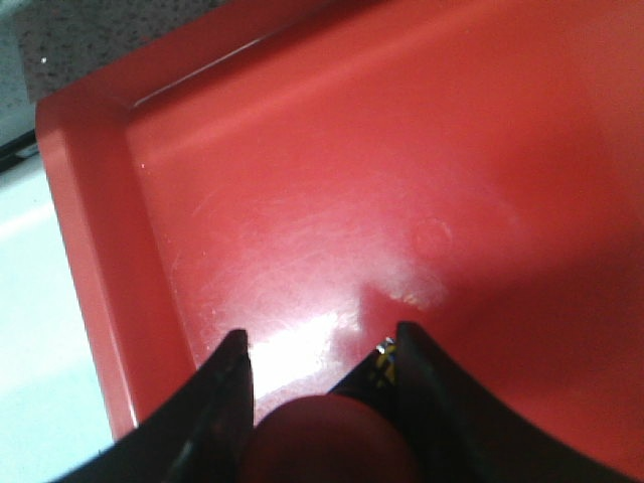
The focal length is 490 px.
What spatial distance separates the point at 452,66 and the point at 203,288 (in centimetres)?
12.8

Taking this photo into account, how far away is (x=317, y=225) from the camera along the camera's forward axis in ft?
0.623

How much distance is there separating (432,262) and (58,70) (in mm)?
155

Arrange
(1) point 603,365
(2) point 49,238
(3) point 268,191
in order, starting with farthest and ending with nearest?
(2) point 49,238 > (3) point 268,191 > (1) point 603,365

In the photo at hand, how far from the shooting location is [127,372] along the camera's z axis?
7.31 inches

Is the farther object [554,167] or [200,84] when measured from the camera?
[200,84]

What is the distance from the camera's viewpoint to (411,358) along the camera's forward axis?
9.6 cm

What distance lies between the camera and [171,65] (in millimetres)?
205

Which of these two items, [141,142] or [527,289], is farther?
[141,142]

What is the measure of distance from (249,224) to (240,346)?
99 millimetres

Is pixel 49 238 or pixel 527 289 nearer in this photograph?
pixel 527 289

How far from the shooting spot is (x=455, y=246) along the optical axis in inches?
6.93

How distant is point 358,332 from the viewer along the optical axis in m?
0.182

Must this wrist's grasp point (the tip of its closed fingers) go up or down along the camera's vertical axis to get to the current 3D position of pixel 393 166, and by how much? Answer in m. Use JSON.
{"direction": "up", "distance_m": 0.056}

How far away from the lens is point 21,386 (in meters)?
0.226

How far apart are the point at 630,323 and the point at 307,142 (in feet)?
0.421

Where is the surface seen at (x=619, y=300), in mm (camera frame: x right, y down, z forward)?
(96, 23, 163)

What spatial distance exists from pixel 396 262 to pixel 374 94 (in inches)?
2.53

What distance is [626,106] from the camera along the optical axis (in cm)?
16.7

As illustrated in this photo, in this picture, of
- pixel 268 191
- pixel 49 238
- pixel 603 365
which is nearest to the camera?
pixel 603 365

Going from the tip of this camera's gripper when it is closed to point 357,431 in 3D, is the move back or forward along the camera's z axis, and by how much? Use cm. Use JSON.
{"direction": "back", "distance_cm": 2.8}

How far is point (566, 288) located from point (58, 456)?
0.719ft

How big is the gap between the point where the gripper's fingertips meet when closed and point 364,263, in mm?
71

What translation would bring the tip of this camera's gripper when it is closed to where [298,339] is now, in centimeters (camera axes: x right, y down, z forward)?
(-1.1, 1.0, 7.1)

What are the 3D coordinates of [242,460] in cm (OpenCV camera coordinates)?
(-1.5, 4.2, 9.0)

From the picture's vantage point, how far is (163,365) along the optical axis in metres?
0.198

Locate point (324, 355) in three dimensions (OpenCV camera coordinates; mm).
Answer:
(0, 47, 185)
